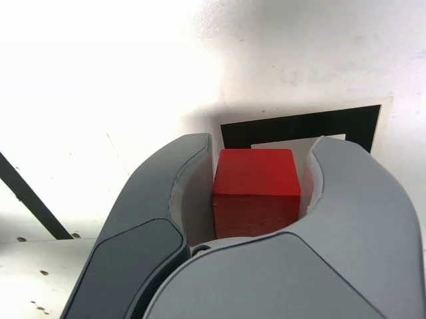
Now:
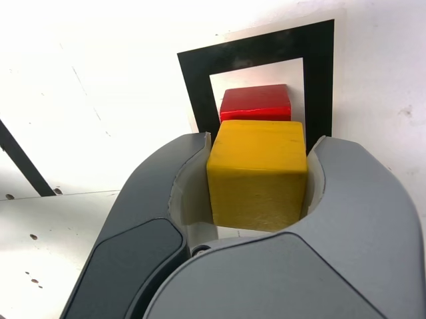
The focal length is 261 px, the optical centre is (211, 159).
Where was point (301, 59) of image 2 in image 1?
[343, 135]
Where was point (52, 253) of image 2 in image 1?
[62, 286]
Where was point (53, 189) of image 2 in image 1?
[71, 234]
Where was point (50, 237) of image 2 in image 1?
[63, 273]
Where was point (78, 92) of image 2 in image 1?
[108, 153]
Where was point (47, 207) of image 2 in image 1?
[62, 249]
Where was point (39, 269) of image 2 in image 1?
[47, 299]
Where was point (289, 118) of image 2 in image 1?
hidden
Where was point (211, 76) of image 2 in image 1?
[252, 146]
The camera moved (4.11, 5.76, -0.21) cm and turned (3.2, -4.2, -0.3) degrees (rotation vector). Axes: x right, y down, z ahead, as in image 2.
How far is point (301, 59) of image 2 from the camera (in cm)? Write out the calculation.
Same point in image 1: (343, 135)
Lens distortion: small
Without the rotation = (343, 135) rotated by (-3.2, 4.2, 0.3) degrees = (368, 150)
Parallax in y = 150 - 59 = 91 px
Pixels from centre = 150 - 159 = -9 px
Depth = (focal length · move down - pixels from centre · move ahead) / parallax = (261 · 5.76 - (-9) · (-0.21)) / 91 = (1503.36 - 1.89) / 91 = 1501.47 / 91 = 16.5 cm
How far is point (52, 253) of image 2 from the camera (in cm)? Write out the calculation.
Same point in image 1: (62, 286)
Lens distortion: small
Without the rotation = (62, 286) rotated by (-3.2, 4.2, 0.3) degrees = (82, 298)
Parallax in y = 298 - 253 = 45 px
Pixels from centre = 298 - 159 = 139 px
Depth = (focal length · move down - pixels from centre · move ahead) / parallax = (261 · 5.76 - 139 · (-0.21)) / 45 = (1503.36 - (-29.19)) / 45 = 1532.55 / 45 = 34.1 cm
